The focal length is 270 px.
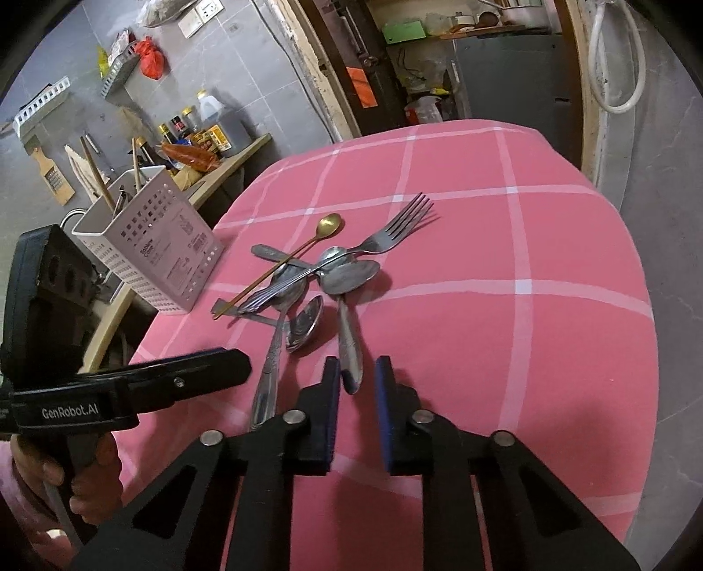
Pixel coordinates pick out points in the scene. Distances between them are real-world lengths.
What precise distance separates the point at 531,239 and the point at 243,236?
0.305m

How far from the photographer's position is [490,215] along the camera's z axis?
0.173 metres

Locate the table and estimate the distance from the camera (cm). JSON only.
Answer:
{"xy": [549, 246], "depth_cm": 13.3}

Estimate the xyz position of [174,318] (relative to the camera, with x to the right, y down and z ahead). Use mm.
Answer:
(-210, 26, 267)

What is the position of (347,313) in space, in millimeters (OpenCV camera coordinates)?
(-4, 11, 167)

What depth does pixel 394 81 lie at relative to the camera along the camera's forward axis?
111.7 centimetres

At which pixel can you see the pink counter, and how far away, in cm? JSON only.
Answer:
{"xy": [505, 246], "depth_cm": 14.9}

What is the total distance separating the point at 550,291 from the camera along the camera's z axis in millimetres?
115

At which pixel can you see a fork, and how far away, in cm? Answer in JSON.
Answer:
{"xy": [391, 229], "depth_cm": 20.8}

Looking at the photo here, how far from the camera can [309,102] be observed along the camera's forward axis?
587 millimetres

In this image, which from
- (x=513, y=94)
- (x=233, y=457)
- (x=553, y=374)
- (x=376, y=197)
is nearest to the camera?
(x=233, y=457)

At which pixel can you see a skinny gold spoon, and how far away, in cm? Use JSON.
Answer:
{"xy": [329, 225], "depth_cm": 23.7}

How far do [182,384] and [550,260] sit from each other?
0.671 ft

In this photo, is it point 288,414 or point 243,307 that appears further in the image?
point 243,307

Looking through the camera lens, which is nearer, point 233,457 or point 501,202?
point 233,457

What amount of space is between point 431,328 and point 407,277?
46 mm

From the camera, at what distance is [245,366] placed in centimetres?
12.7

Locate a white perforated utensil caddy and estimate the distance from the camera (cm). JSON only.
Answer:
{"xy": [172, 259], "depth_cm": 24.0}

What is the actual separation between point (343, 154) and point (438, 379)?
29.3 centimetres

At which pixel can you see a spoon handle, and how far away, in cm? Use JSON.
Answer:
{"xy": [349, 347], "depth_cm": 14.3}

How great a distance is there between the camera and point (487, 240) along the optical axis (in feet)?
0.524

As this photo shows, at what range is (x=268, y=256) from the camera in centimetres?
25.5

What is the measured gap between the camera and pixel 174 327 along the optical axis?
25.8 centimetres
